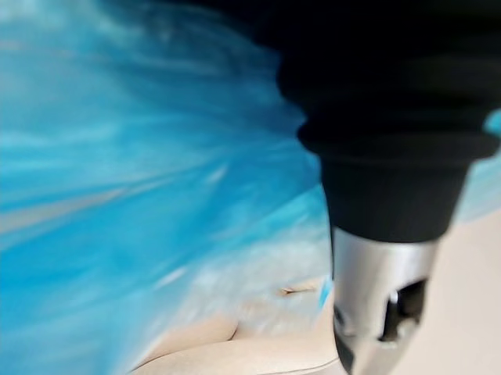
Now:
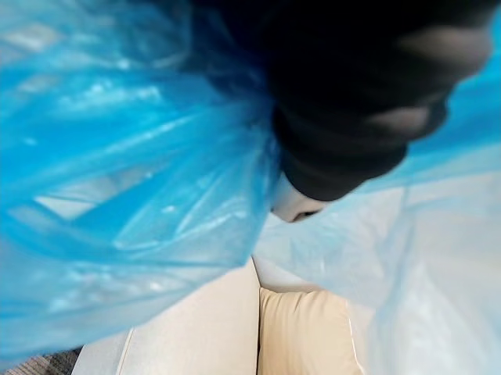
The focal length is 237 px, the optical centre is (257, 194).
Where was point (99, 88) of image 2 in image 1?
out of view
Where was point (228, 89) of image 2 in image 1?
moved
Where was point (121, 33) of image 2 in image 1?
out of view
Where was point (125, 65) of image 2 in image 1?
out of view
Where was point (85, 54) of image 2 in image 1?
out of view
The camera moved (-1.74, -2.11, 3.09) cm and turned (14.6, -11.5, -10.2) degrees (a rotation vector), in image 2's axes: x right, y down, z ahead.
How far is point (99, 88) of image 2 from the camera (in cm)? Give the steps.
Match in image 1: out of view, so can't triangulate
Depth ≈ 8.3 cm
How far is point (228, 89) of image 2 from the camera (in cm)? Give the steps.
Match in image 1: it moved, so can't triangulate
Depth ≈ 8.5 cm
